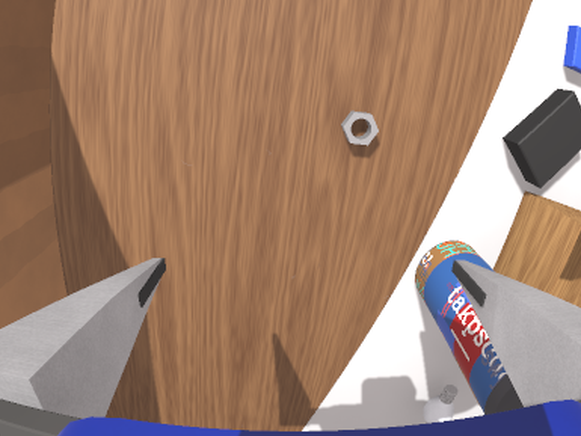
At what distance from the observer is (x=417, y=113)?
0.23 m

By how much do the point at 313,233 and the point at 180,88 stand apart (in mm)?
130

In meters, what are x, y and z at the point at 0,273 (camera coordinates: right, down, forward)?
(-0.307, 0.056, 0.316)

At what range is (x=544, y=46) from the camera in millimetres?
209

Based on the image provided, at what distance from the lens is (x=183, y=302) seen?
277 mm

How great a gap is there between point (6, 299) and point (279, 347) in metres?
0.30

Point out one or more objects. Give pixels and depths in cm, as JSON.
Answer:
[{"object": "can", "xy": [464, 326], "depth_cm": 18.9}, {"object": "block", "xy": [550, 138], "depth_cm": 21.2}, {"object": "nut", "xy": [367, 135], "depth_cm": 22.8}, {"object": "bulb", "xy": [441, 406], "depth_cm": 30.1}]

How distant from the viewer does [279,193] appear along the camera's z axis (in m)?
0.25

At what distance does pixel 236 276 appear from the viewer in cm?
27.0

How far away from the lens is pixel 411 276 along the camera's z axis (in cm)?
27.3

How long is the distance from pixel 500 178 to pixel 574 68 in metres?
0.10

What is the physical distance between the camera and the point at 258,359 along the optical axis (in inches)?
11.79

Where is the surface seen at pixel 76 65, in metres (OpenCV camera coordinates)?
(-0.142, -0.103, 0.210)

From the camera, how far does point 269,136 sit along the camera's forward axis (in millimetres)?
234

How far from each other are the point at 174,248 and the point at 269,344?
0.11 meters
